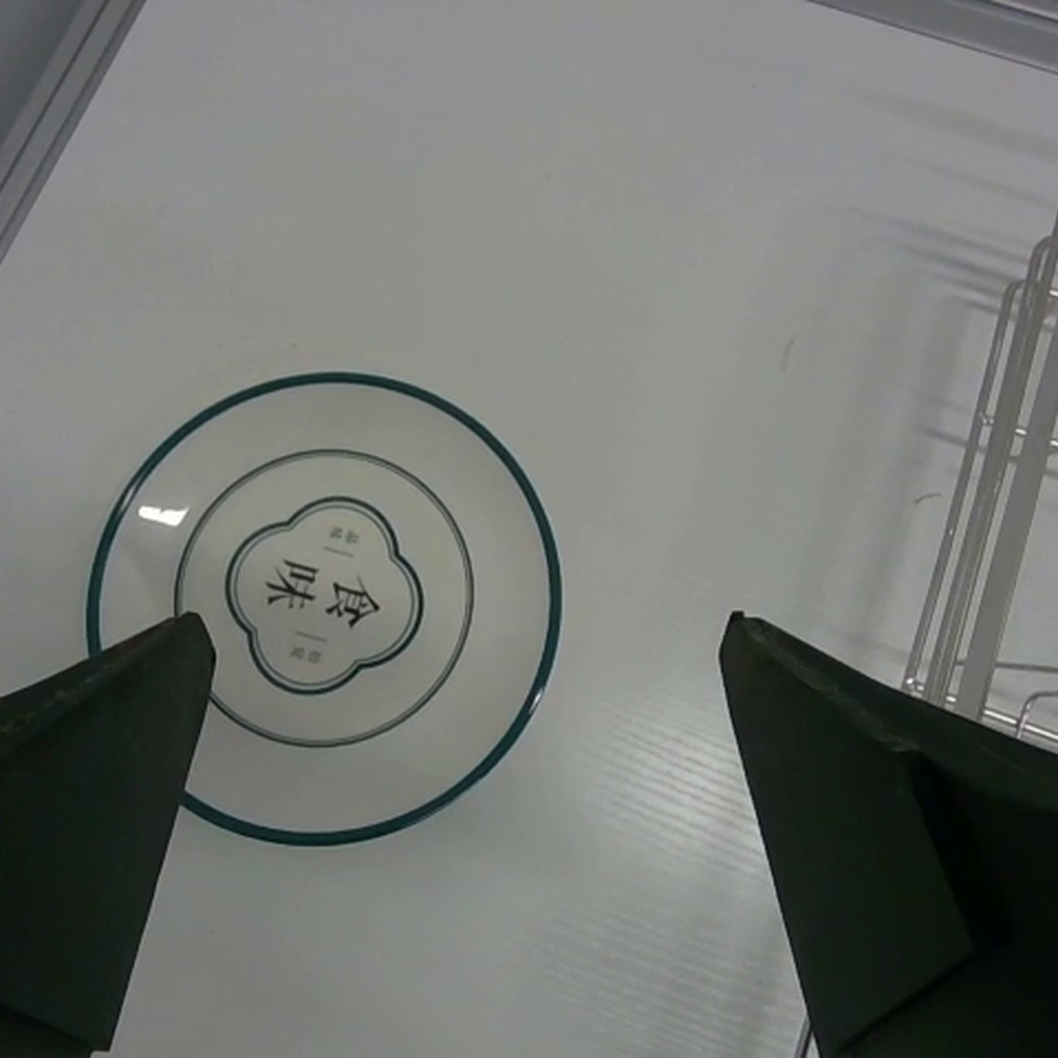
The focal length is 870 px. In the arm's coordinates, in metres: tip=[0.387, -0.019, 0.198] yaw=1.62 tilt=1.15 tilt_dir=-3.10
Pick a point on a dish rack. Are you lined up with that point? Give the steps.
Dish rack: pixel (1056, 633)
Going straight down, the gripper lands at: (473, 716)
Gap right in the image ≈ 0.232 m
Gap up in the image ≈ 0.029 m
Image right, in the arm's axes = (cos(yaw), sin(yaw)) = (cos(1.62), sin(1.62)) = (-0.049, 0.999)
Image up, in the arm's axes = (-sin(yaw), cos(yaw)) = (-0.999, -0.049)
Move = gap right * image right + gap up * image up = 0.232 * (-0.049, 0.999) + 0.029 * (-0.999, -0.049) = (-0.040, 0.230) m
New position = tip + move = (0.387, -0.019) + (-0.040, 0.230) = (0.347, 0.211) m
Length of the move = sqrt((-0.040)^2 + 0.230^2) = 0.233 m
Lined up (within 0.02 m)? 0.233 >= 0.02, so no
